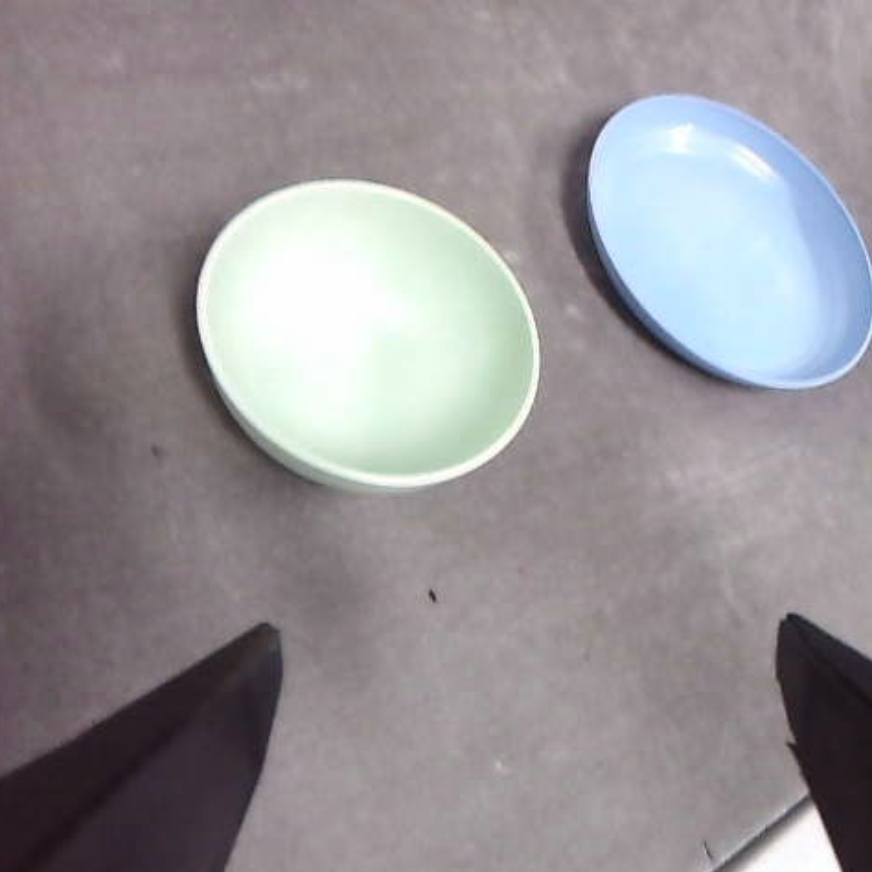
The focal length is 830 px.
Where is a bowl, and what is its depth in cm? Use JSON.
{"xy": [367, 335], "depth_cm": 38.1}
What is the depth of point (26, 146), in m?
0.362
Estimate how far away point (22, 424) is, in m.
0.317
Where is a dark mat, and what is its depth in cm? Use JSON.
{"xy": [536, 606], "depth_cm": 37.2}
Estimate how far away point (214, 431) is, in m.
0.346
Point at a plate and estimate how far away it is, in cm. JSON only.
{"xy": [733, 241], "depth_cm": 52.2}
